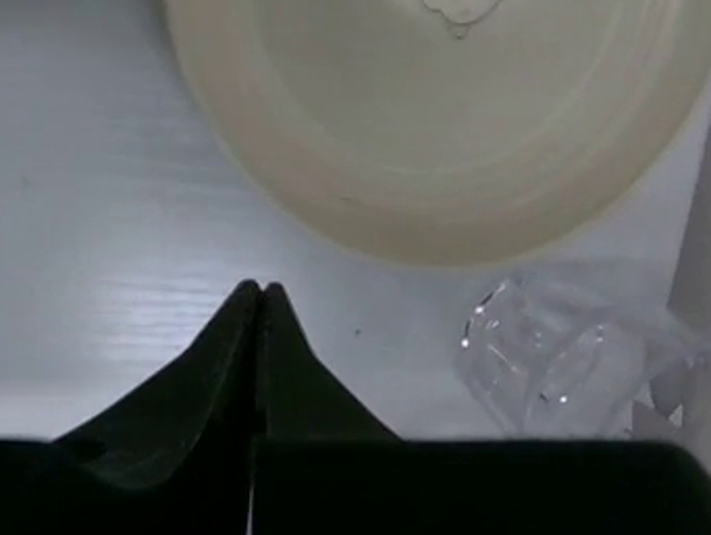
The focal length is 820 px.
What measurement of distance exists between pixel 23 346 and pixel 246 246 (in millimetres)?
79

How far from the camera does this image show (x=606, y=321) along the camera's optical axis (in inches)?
13.42

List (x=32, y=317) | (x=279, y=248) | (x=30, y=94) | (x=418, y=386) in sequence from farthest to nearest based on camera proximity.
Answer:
(x=418, y=386)
(x=279, y=248)
(x=32, y=317)
(x=30, y=94)

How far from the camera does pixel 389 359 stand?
0.312 m

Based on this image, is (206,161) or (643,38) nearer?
(206,161)

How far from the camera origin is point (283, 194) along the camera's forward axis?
260 mm

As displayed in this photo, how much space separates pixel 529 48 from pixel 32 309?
7.41 inches

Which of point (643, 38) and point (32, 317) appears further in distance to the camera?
point (643, 38)

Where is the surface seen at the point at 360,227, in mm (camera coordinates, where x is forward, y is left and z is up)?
(281, -1, 14)

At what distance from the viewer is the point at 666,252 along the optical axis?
0.343 m

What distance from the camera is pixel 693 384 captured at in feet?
1.231

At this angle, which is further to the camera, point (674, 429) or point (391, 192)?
point (674, 429)

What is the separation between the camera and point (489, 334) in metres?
0.325

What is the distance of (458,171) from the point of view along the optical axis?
0.294 meters

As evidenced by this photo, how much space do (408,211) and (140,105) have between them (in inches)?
4.00

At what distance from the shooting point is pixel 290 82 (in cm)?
25.9

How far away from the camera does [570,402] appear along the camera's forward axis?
34.9cm

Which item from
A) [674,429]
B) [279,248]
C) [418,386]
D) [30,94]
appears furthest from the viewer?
[674,429]

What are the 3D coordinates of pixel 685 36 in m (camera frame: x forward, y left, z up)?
(0.293, -0.117, 0.082)

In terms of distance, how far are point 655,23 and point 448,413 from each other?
16.5cm

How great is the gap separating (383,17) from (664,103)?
0.358ft

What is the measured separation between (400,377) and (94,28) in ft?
0.555

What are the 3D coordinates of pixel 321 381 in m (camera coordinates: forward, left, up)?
(0.100, 0.004, -0.014)
